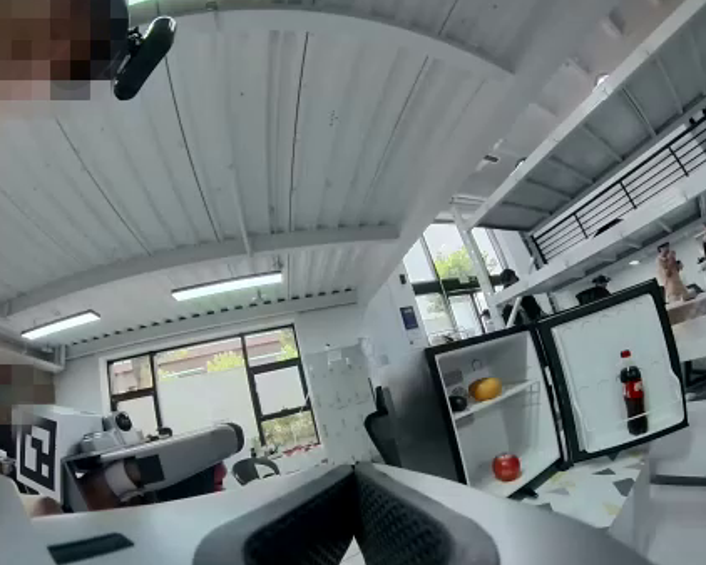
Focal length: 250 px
Query: Would you say the spot at pixel <283, 186> is behind the spot at pixel <268, 373>, depth-wise, from the camera's view? (yes/no)
Result: No.
Query: Would you say the spot at pixel <129, 408> is behind the spot at pixel <499, 156>, depth-wise, from the camera's view? (yes/no)
Result: No.
Query: Would you say the spot at pixel <313, 385> is behind the spot at pixel <221, 269>, depth-wise, from the camera's view? (yes/no)
Result: Yes.
Query: What is the Euclidean distance between the spot at pixel <221, 269> and the spot at pixel <194, 395> in m?
Result: About 2.25 m.
